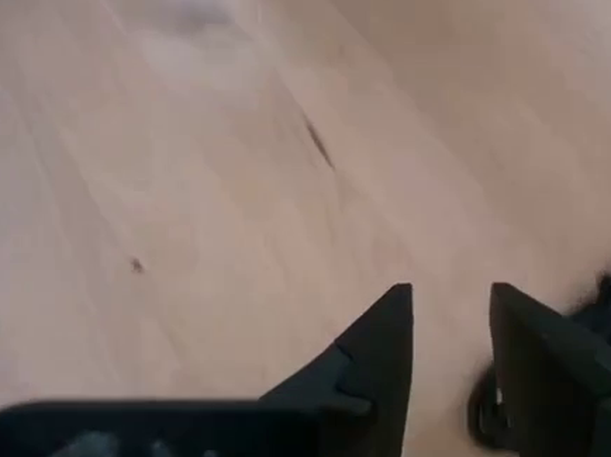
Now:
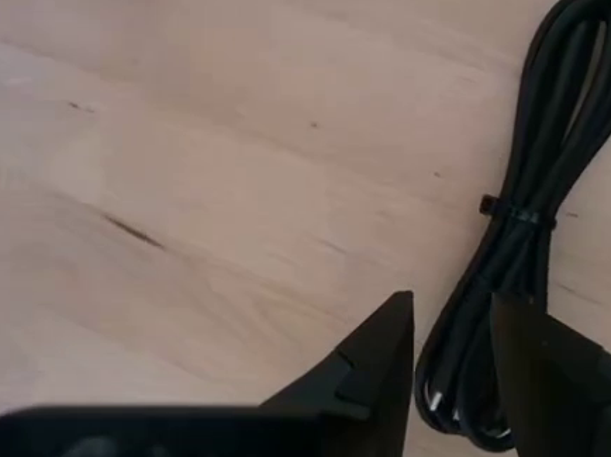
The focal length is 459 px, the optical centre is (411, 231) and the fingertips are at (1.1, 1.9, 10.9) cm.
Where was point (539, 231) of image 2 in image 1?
out of view
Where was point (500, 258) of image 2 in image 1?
[599, 316]
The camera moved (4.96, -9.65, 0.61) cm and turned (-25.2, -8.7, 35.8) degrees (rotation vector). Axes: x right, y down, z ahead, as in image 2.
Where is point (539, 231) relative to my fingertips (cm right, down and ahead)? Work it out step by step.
Match in image 1: out of view, so can't triangulate
Depth ~ 13.7 cm
Right of the camera = (x - centre x) * depth / focal length = (539 - 411) * 13.7 / 459 = 3.8 cm
Down from the camera = (y - centre y) * depth / focal length = (231 - 231) * 13.7 / 459 = 0.0 cm
From the fingertips = (right, down, depth) - fingertips = (3.8, 0.0, 13.7) - (1.1, 1.9, 10.9) = (2.7, -1.9, 2.8) cm
If I closed now, would that point be between the fingertips? no
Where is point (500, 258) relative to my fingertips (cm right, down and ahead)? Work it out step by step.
Match in image 1: (599, 316)
Lens distortion: small
With the camera's turn undone = (599, 316) rotated by (25.2, 8.7, -35.8) degrees = (651, -52)
Parallax in y = -52 - 258 = -310 px
Pixels from centre = -52 - 231 = -283 px
Depth = (focal length * move down - pixels from centre * move ahead) / parallax = (459 * (-9.65) - (-283) * 0.61) / (-310) = (-4429.35 - (-172.63)) / (-310) = -4256.72 / (-310) = 13.7 cm
Right of the camera = (x - centre x) * depth / focal length = (500 - 411) * 13.7 / 459 = 2.7 cm
Down from the camera = (y - centre y) * depth / focal length = (258 - 231) * 13.7 / 459 = 0.8 cm
From the fingertips = (right, down, depth) - fingertips = (2.7, 0.8, 13.7) - (1.1, 1.9, 10.9) = (1.6, -1.1, 2.8) cm
If I closed now, would that point be between the fingertips? no
